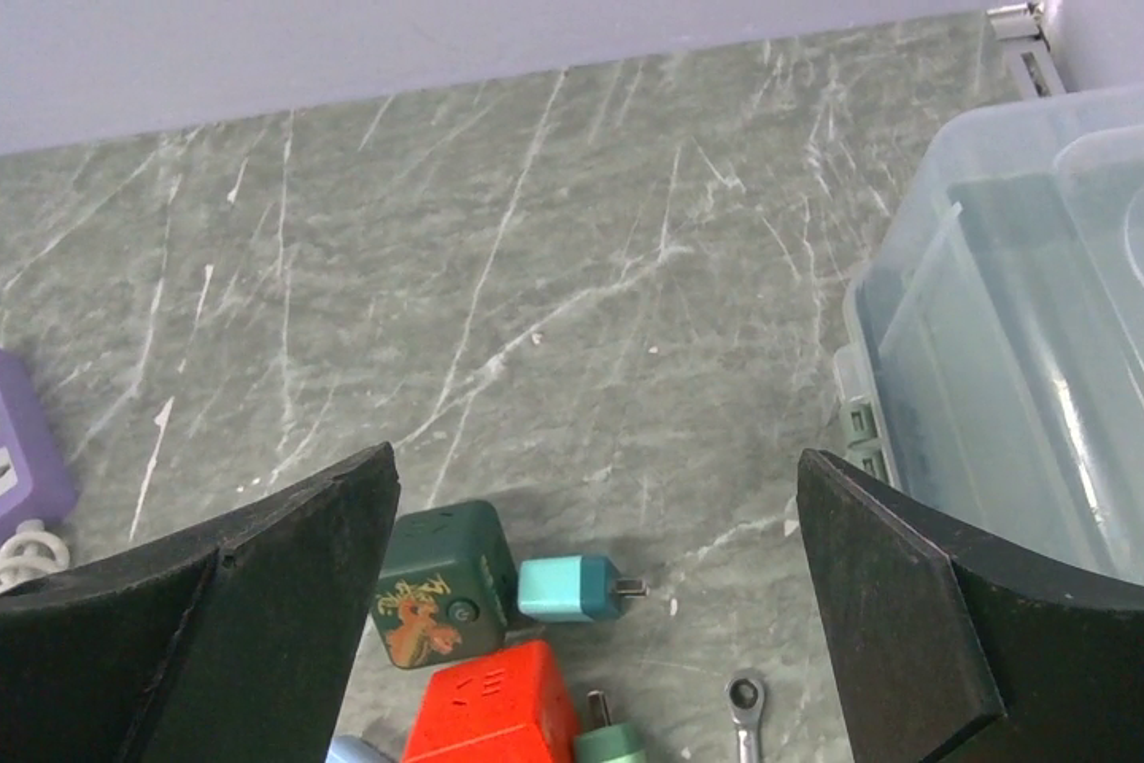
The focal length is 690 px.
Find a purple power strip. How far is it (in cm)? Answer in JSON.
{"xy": [5, 476], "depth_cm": 42.6}
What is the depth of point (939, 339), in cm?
22.2
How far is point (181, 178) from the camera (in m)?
0.57
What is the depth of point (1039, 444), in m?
0.17
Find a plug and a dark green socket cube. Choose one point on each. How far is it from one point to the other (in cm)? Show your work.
Plug: at (575, 588), depth ≈ 32.9 cm
Dark green socket cube: at (445, 600), depth ≈ 31.4 cm
Gap in the image plane ≈ 5.8 cm
Depth gap = 32.9 - 31.4 = 1.5 cm
Distance = sqrt(gap in the image plane^2 + depth gap^2) = sqrt(5.8^2 + 1.5^2) = 6.0 cm
